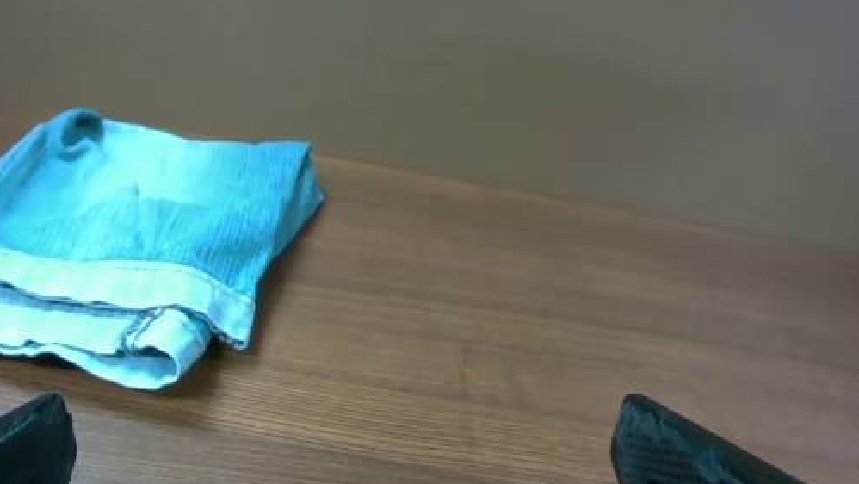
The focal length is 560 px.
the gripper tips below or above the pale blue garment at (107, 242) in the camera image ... below
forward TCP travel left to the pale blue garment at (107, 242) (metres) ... 0.246
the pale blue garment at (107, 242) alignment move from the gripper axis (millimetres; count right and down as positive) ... -154, 95
